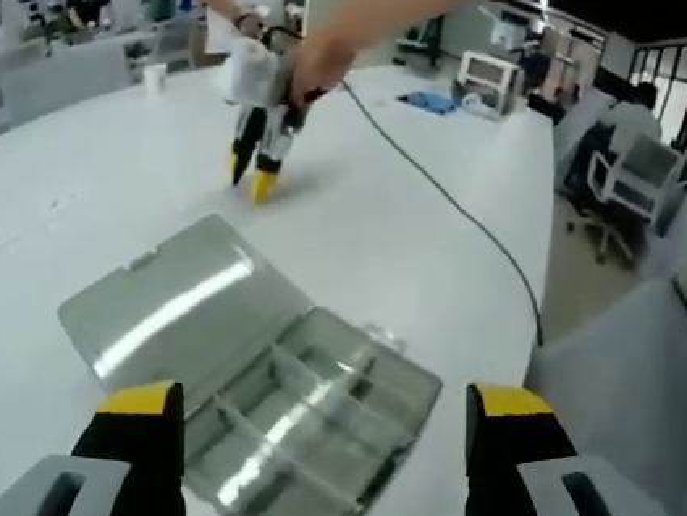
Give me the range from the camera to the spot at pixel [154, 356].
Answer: The camera is 206 mm from the spot at pixel [154, 356].
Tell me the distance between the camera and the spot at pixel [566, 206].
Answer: 2371 mm from the camera.
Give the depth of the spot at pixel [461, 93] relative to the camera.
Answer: About 1059 mm from the camera.
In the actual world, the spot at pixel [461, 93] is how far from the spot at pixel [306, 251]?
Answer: ~994 mm
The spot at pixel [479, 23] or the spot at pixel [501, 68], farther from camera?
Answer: Looks like the spot at pixel [479, 23].
